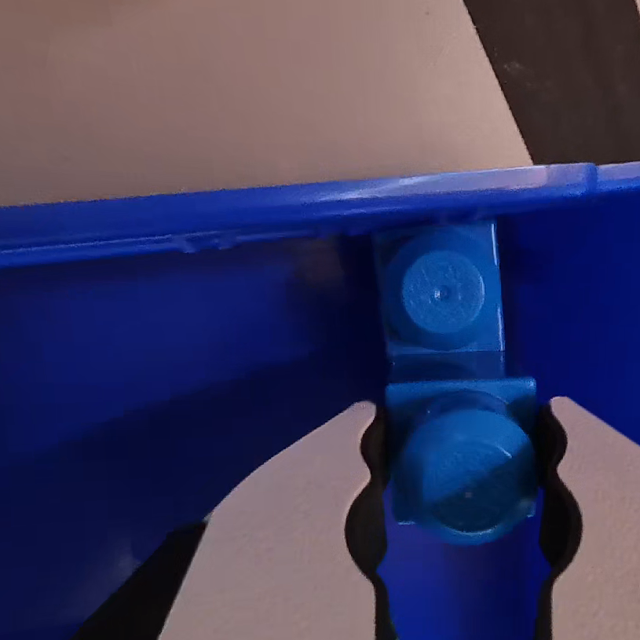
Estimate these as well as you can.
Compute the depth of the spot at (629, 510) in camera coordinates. 8.3 centimetres
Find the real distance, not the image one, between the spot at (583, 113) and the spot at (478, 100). 3.4 centimetres
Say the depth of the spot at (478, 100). 19.7 centimetres
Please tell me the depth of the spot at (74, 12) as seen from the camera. 19.0 centimetres
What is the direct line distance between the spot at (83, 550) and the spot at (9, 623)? 3.5 centimetres
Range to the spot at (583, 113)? 19.8 centimetres
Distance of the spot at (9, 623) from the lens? 21.7 centimetres
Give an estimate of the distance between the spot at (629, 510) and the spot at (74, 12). 17.6 centimetres
